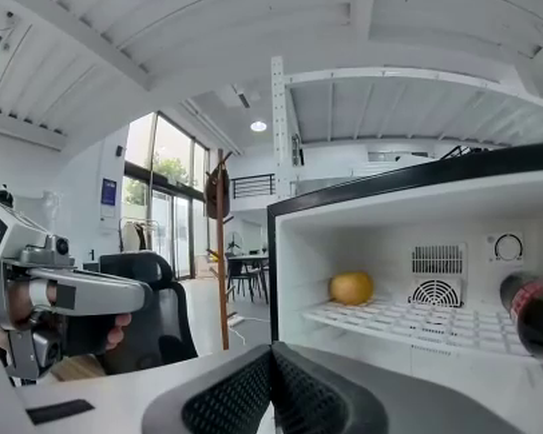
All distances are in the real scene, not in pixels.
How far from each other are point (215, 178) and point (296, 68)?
3.925ft

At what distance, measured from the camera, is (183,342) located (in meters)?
0.79

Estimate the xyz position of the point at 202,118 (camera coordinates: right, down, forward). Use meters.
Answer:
(-1.816, -2.670, 5.078)

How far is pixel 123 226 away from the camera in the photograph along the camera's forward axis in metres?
3.19

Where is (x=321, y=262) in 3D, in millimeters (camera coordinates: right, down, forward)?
(90, 81, 350)

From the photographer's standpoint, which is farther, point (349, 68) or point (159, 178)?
point (159, 178)

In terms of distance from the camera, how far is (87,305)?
115mm

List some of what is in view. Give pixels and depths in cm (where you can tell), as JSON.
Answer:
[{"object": "cola bottle", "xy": [542, 318]}, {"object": "yellow fruit", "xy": [351, 289], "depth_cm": 30.6}]

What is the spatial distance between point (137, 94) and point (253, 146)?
17.358ft

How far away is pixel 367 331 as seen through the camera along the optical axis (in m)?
0.21

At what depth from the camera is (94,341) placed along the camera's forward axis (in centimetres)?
13.2

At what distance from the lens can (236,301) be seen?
10.167 ft

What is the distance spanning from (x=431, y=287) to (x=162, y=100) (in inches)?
92.69

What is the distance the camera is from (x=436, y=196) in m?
0.15

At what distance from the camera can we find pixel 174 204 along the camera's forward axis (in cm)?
488.0

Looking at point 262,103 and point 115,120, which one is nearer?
point 115,120

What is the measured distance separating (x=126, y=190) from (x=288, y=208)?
4.30 metres

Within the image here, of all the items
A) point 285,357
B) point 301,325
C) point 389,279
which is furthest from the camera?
point 389,279
